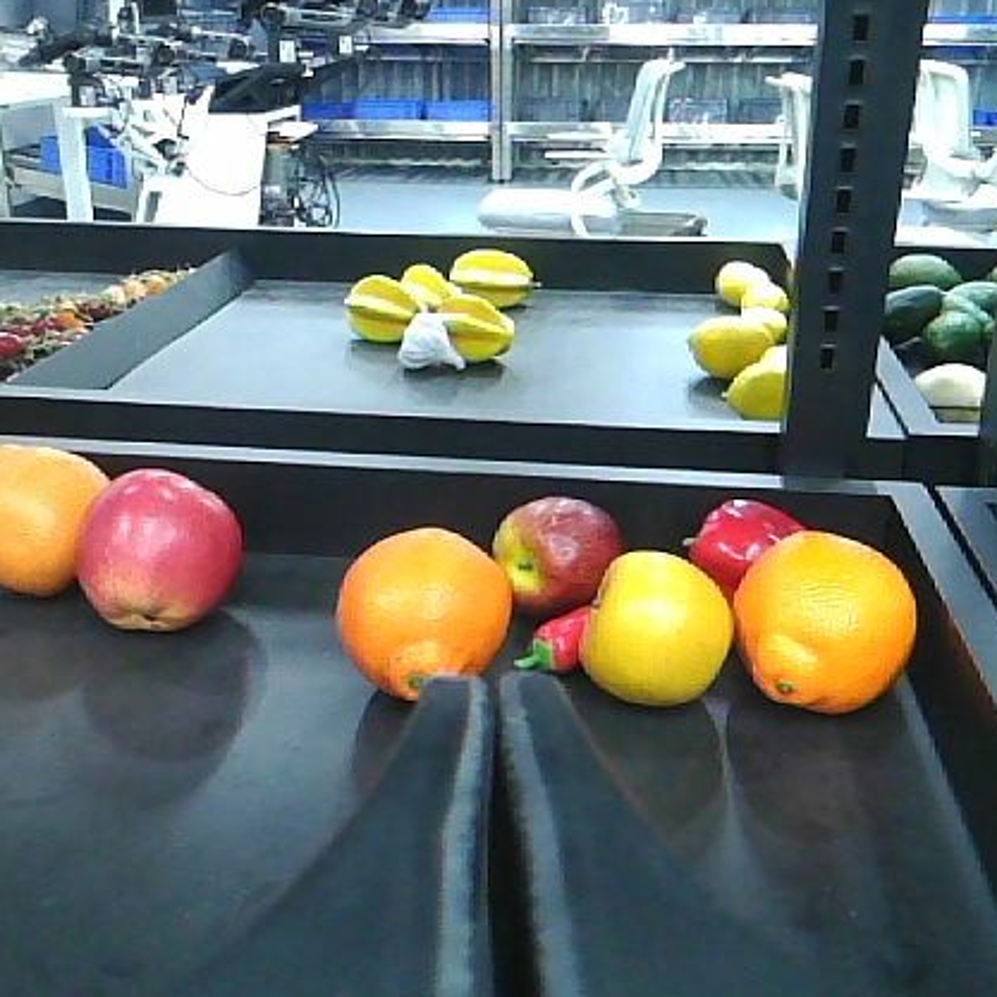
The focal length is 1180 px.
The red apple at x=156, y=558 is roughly 9 cm across.
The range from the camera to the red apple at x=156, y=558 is 67 cm.
